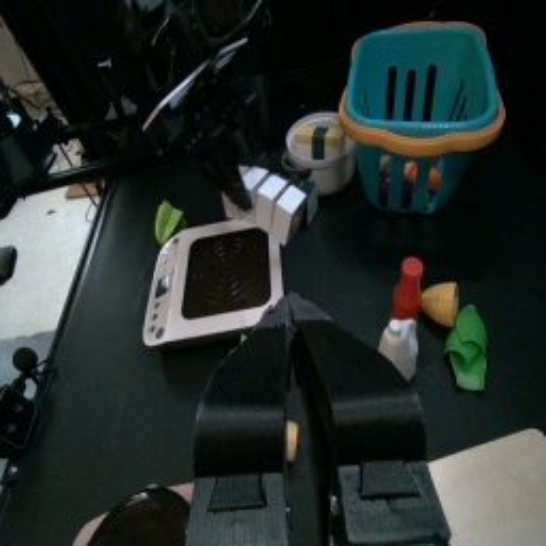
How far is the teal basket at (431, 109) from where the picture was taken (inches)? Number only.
21.9
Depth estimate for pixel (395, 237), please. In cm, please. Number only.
45.3
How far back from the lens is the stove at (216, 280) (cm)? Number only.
40.2
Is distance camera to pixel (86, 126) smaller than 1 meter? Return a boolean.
True
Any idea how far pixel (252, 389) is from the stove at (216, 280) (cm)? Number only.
32.9
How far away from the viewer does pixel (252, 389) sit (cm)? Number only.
8.0
